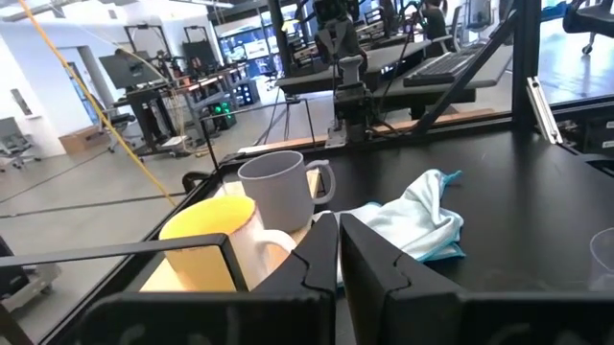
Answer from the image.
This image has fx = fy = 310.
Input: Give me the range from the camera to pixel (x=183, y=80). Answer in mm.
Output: ~4524 millimeters
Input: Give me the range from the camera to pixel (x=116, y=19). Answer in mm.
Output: ~4829 millimeters
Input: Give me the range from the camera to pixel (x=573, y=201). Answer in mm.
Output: ~417 millimeters
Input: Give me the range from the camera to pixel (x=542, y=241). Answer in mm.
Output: ~364 millimeters
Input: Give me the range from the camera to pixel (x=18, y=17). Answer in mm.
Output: ~4746 millimeters
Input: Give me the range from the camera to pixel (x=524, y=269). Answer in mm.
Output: ~334 millimeters
